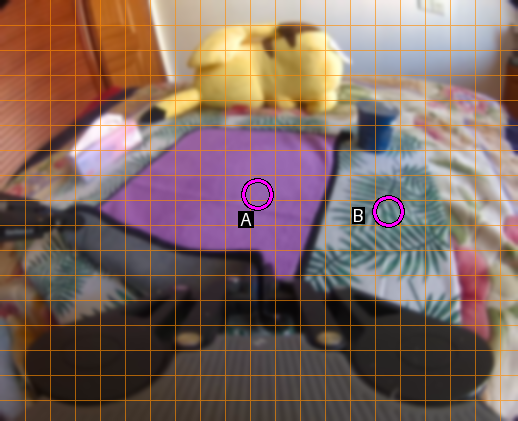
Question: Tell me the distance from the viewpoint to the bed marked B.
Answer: Roughly 0.235 meters.

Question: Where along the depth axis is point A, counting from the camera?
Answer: Roughly 0.271 meters.

